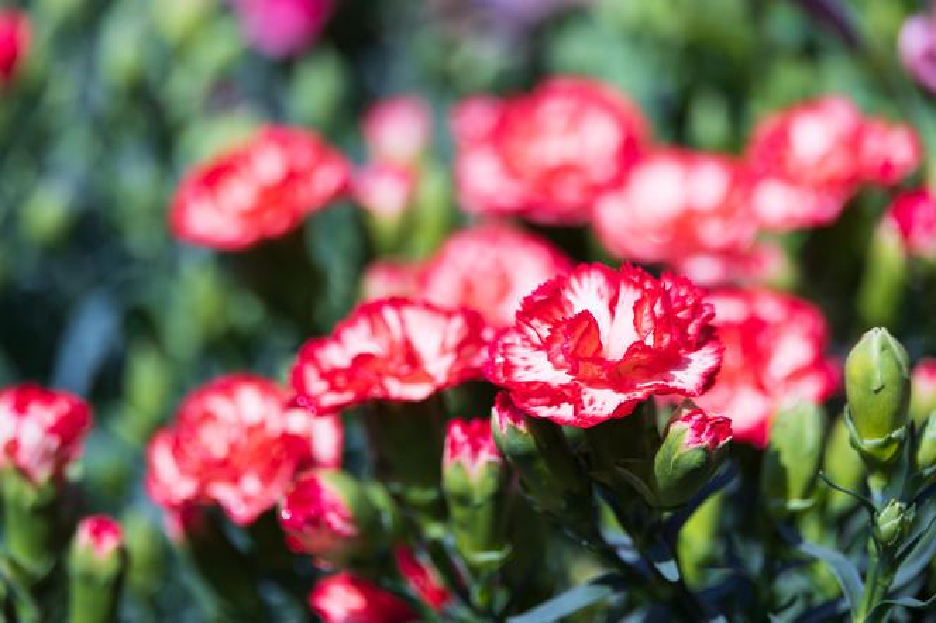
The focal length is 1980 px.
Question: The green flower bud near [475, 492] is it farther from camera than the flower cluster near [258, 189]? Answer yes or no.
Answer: No.

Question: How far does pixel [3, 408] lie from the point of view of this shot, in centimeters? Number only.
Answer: 44.4

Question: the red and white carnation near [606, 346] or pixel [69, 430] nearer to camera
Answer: red and white carnation near [606, 346]

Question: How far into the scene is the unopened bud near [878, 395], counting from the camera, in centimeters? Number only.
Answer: 38.0

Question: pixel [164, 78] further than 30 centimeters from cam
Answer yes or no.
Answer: Yes.

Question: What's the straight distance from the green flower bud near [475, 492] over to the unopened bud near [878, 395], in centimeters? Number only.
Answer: 8.2

